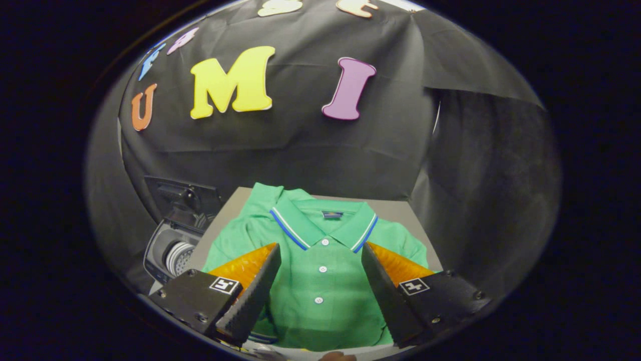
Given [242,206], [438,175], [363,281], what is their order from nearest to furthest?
[363,281]
[242,206]
[438,175]

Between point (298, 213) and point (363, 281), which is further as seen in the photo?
point (298, 213)

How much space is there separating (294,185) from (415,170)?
1.729 ft

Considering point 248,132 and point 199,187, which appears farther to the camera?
point 248,132

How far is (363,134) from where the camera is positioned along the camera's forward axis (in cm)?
56.6

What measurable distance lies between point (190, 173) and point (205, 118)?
0.342 meters

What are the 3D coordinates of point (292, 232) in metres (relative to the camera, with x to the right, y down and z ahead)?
(-0.042, 0.074, 0.195)

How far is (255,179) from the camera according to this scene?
64.8cm

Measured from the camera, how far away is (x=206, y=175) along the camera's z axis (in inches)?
24.00

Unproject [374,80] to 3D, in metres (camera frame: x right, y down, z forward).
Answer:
(0.176, -0.420, 0.444)

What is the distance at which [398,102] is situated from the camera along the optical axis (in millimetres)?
481

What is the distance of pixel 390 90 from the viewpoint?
0.461 metres

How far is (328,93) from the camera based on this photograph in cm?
47.4

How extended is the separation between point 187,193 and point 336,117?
54.8 cm

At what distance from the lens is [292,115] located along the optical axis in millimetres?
513

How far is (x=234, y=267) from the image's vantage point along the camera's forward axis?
0.084 metres

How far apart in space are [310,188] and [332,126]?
1.011ft
